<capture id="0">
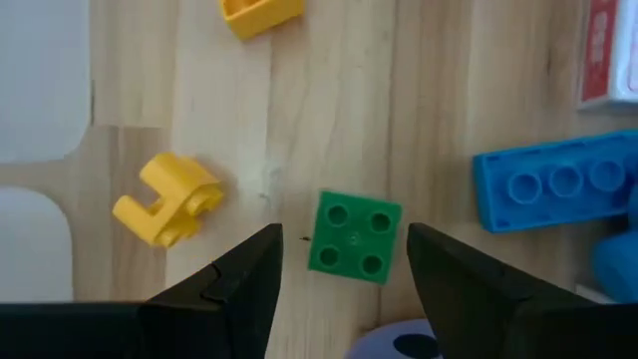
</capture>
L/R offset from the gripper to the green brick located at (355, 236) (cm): right: 0.3
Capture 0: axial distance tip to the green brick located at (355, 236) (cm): 1.5
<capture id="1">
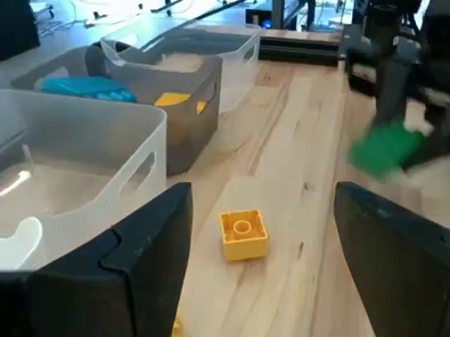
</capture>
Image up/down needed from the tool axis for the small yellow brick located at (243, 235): down
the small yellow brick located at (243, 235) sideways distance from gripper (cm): left: 0.5
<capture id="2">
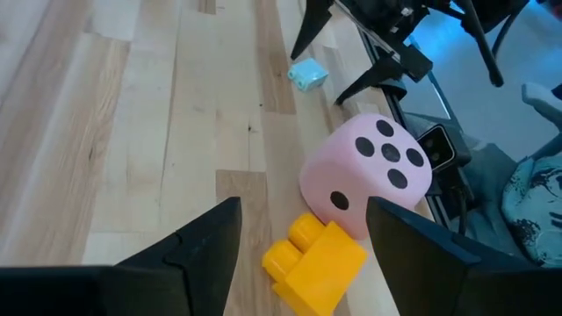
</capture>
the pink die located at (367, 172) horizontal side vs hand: right
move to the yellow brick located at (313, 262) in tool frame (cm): right: 1.2, down: 8.3, forward: 7.1
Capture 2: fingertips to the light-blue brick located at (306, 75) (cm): 25.8
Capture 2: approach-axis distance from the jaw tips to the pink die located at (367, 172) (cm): 8.9
